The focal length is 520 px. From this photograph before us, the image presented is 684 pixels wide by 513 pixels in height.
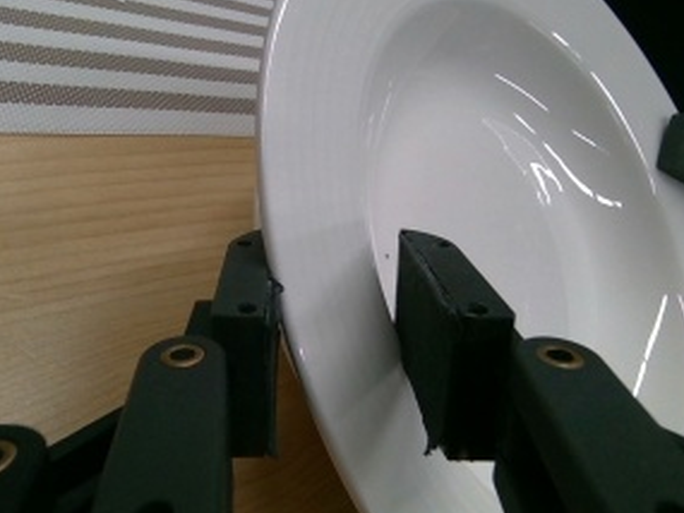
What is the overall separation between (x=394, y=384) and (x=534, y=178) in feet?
0.41

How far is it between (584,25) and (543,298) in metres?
0.10

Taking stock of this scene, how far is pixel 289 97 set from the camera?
0.310ft

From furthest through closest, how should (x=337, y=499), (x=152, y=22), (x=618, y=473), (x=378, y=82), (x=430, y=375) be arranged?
1. (x=152, y=22)
2. (x=337, y=499)
3. (x=378, y=82)
4. (x=430, y=375)
5. (x=618, y=473)

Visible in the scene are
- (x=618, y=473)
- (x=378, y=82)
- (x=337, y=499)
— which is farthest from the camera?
(x=337, y=499)

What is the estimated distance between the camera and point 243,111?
245 mm

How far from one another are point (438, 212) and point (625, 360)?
0.299 feet

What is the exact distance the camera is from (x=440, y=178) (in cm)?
16.9

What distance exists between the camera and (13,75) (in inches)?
6.88

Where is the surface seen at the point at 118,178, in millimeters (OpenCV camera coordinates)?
(-79, -28, 177)

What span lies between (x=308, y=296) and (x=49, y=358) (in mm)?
82

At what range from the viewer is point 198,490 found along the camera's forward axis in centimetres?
4.9

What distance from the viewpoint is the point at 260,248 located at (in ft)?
0.32

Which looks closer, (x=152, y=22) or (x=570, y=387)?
(x=570, y=387)

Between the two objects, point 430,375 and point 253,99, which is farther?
point 253,99

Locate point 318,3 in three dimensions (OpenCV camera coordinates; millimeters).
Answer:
(-5, -51, 103)

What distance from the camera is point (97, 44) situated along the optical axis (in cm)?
21.1

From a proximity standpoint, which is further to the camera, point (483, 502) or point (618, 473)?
point (483, 502)

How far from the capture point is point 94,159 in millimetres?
175

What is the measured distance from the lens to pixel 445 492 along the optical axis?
0.329 ft

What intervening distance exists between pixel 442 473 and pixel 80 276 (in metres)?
0.11

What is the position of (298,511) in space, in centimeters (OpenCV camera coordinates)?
(-1.2, 7.1, 14.6)

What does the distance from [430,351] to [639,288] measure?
0.502ft
